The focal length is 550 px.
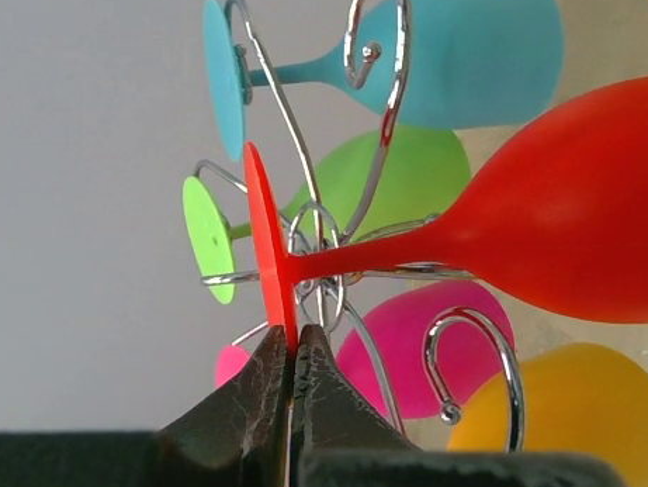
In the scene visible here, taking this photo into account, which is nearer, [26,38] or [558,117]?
[558,117]

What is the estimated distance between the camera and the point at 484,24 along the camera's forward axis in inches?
10.22

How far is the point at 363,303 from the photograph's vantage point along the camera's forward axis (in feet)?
2.40

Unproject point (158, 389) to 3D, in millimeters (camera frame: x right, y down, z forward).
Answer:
(-197, 173, 651)

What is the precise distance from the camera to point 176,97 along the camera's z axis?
0.54 m

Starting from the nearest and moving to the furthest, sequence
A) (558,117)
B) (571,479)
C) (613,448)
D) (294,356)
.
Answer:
(571,479) < (294,356) < (558,117) < (613,448)

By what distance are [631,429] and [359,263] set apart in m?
0.17

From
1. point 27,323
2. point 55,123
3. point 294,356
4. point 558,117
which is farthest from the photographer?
point 27,323

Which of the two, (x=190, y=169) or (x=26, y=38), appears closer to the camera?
(x=26, y=38)

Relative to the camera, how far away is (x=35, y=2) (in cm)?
46.2

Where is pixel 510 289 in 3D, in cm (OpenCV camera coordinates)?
(5.5, 1.4, 16.2)

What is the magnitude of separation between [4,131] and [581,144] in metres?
0.50

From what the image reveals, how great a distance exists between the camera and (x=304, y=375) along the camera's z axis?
0.339 feet

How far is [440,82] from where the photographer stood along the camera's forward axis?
263mm

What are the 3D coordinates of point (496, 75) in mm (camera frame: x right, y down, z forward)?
(85, -83, 267)

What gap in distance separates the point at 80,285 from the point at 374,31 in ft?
1.42

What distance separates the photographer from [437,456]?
33 mm

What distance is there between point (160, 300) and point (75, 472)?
0.61 m

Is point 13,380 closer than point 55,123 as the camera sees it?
No

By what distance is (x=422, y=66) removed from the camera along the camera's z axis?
0.855 ft

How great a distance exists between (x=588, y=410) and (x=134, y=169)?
45.8cm

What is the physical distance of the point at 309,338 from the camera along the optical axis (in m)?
0.13

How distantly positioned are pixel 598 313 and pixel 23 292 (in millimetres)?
545
